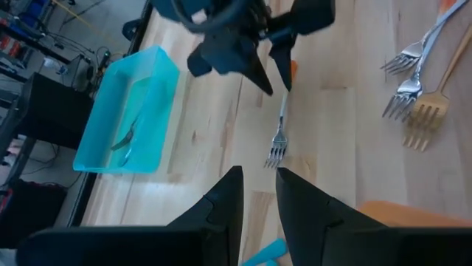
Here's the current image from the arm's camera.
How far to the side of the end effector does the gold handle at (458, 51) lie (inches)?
8.9 in to the right
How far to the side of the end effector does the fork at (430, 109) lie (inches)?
7.1 in to the right
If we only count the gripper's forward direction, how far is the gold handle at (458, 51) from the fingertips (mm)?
Around 175 mm
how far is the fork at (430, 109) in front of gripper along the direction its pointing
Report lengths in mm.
Around 135 mm
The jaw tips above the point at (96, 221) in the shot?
Yes
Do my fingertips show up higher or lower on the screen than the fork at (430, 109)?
Lower
